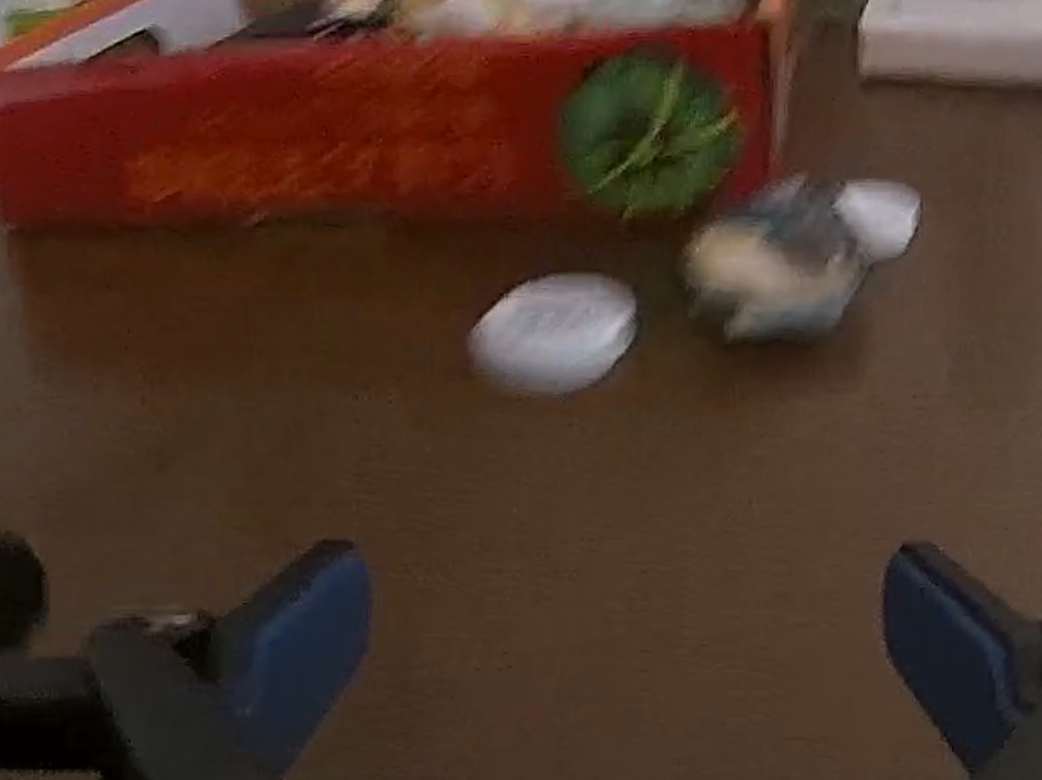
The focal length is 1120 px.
From the camera's view, does putting your hand on the right side of the brown wooden worktop near (776, 461) and pushing move the brown wooden worktop near (776, 461) toward the white round lid near (553, 332)?
Answer:
yes
With x increasing rightward in the image, would sorting the list [the white round lid near (553, 332), the brown wooden worktop near (776, 461)] by ascending x leave it unchanged?
Answer:
yes
